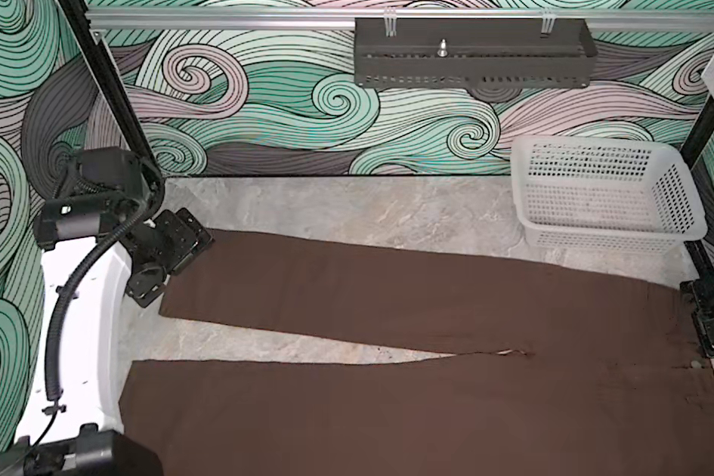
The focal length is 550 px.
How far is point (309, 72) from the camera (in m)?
1.09
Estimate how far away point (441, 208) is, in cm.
119.7
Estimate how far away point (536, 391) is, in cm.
91.0
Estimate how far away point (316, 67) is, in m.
1.08
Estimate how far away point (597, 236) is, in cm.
105.0
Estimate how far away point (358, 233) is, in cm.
115.2
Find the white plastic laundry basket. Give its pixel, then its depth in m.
(570, 196), 1.216 m
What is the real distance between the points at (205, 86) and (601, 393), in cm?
94.1
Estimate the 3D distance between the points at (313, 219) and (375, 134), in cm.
23.1
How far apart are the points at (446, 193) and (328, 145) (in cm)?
28.7
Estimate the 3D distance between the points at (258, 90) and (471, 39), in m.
0.44
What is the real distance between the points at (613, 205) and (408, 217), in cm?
44.7
